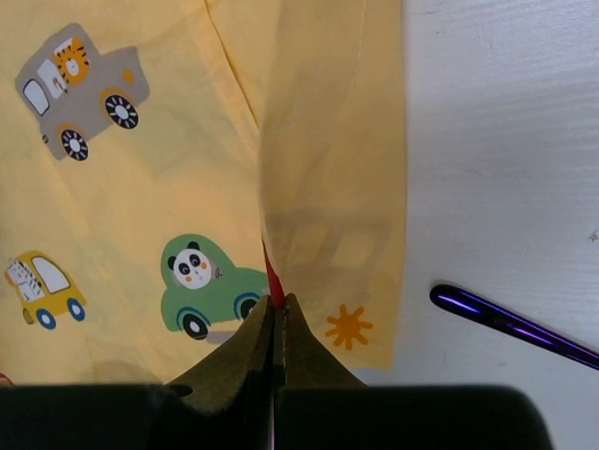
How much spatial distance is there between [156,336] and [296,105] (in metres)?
0.18

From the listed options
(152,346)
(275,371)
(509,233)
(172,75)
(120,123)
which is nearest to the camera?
(275,371)

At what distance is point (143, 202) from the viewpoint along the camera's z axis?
0.25 metres

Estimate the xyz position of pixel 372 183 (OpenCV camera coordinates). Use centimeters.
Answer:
(3.0, -1.7, 18.6)

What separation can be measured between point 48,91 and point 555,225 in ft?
0.86

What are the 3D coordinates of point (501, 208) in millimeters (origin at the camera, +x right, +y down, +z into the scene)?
(75, -6, 168)

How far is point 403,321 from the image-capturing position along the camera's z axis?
203mm

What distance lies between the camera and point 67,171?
271 millimetres

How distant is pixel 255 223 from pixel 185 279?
65mm

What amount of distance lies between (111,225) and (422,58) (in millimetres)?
199

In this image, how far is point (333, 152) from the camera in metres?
0.19

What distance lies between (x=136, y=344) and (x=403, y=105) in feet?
0.77

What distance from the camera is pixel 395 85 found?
0.17 metres

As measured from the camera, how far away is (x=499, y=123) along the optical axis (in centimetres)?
16.0

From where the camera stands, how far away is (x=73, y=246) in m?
0.29

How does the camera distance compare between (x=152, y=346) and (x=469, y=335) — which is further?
(x=152, y=346)

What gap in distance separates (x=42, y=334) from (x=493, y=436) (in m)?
0.40

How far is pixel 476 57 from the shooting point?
0.16 m

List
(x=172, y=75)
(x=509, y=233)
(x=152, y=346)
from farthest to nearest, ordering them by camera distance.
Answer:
(x=152, y=346) → (x=172, y=75) → (x=509, y=233)

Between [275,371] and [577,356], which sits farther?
[577,356]

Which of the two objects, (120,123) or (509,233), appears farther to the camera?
(120,123)

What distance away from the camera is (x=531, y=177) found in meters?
0.16

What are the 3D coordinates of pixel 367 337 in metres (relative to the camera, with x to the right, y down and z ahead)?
(0.032, 0.053, 0.211)
